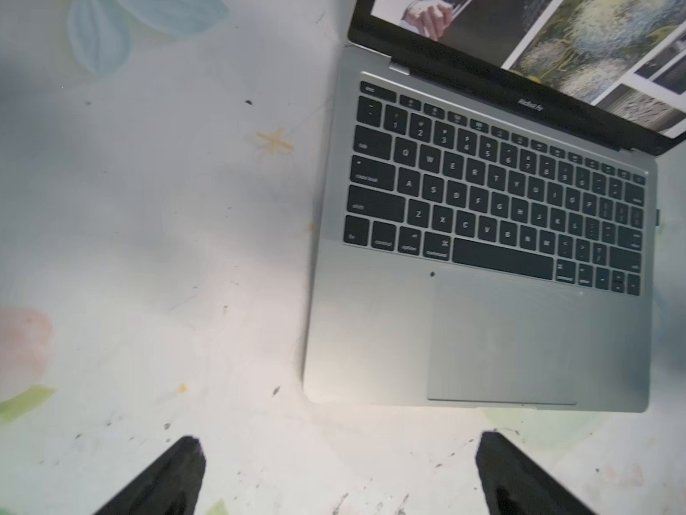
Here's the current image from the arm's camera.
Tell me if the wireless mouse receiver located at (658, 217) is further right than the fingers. yes
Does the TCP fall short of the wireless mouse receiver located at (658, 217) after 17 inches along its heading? no
